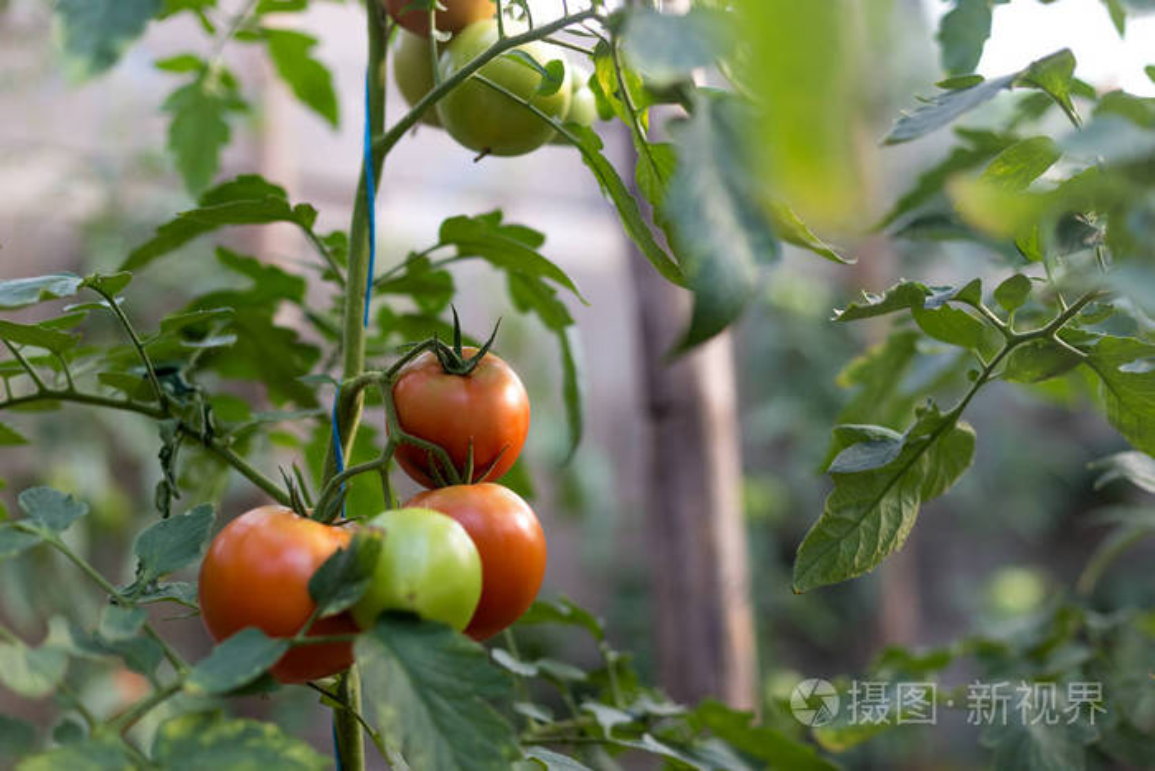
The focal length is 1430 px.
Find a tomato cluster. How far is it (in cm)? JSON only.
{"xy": [421, 540], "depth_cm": 53.7}
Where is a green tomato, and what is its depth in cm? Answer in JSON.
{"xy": [492, 106], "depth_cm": 68.4}
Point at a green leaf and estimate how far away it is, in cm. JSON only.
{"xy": [715, 217], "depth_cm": 42.6}
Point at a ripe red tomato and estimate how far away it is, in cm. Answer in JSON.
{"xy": [274, 586], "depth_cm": 54.2}
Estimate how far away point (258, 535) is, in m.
0.550
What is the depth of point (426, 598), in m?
0.534
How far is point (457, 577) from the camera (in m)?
0.542
